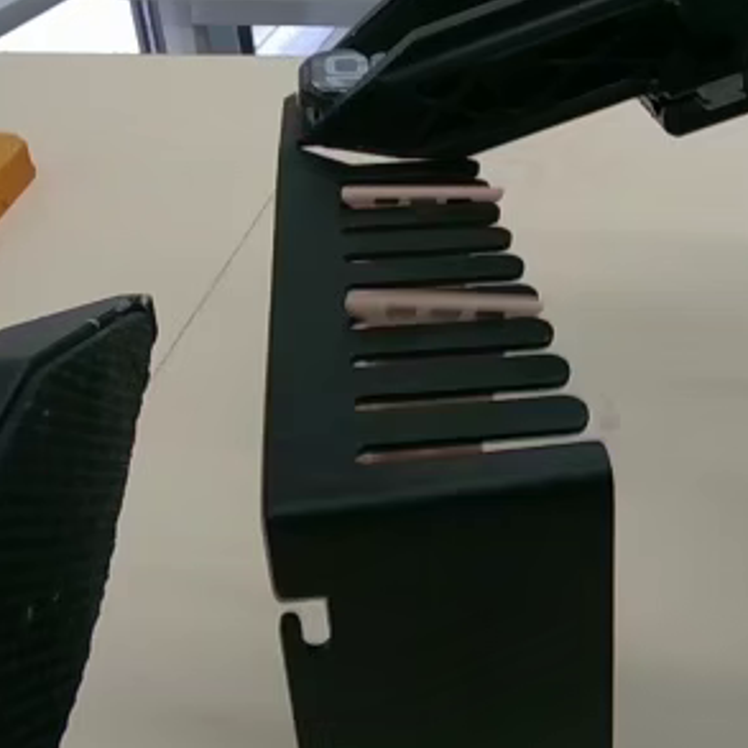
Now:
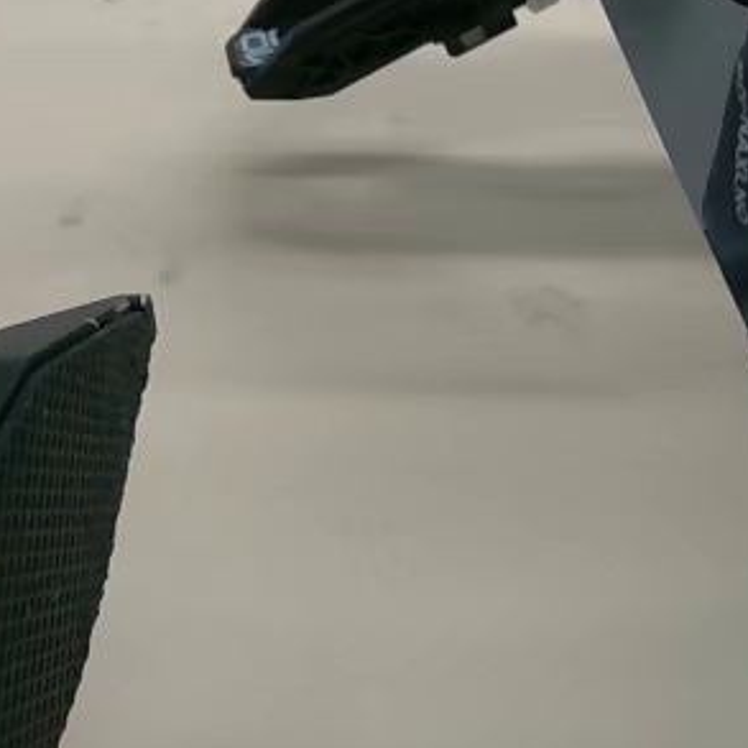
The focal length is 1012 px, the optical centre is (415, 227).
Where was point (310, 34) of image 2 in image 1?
moved
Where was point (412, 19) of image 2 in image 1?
moved
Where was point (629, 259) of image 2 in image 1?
out of view
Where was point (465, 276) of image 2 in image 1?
out of view
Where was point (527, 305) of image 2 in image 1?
out of view
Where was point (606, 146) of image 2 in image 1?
out of view
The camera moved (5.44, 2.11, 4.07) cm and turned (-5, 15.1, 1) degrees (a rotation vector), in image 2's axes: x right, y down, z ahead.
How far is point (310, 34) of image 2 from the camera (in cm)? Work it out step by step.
In image 1: it moved, so can't triangulate
Depth ≈ 37.4 cm
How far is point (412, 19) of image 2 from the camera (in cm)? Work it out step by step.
In image 1: it moved, so can't triangulate
Depth ≈ 37.4 cm
